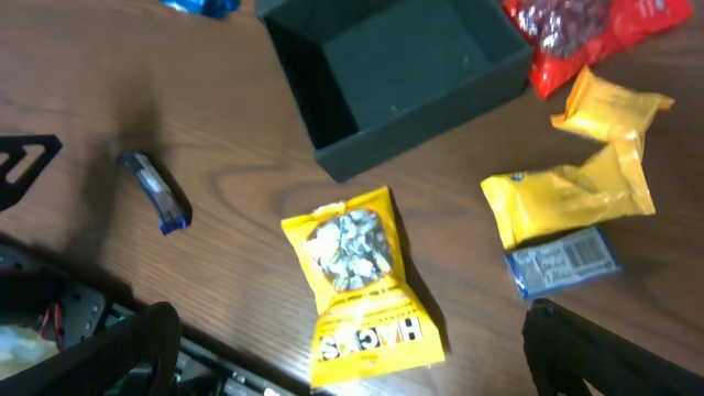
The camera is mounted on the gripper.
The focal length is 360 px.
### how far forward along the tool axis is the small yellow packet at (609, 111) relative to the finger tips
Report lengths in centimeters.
About 23.2 cm, forward only.

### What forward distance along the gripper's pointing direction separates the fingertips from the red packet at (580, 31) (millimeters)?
278 mm forward.

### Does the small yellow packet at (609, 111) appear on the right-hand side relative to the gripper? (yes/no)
yes

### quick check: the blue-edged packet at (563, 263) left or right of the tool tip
I'd say right.

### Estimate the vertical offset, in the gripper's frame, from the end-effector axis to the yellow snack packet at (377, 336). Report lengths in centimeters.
You'd move 16.3 cm down.

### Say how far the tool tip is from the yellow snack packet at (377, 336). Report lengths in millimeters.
The gap is 227 mm.

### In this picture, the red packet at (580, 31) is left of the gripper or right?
From what I can see, right.

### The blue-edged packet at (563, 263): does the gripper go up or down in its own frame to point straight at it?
You'd move down.

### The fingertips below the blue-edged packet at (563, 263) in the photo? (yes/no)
Yes.

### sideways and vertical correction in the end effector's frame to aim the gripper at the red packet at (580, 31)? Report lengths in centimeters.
It's 20.5 cm right and 7.4 cm up in the gripper's frame.

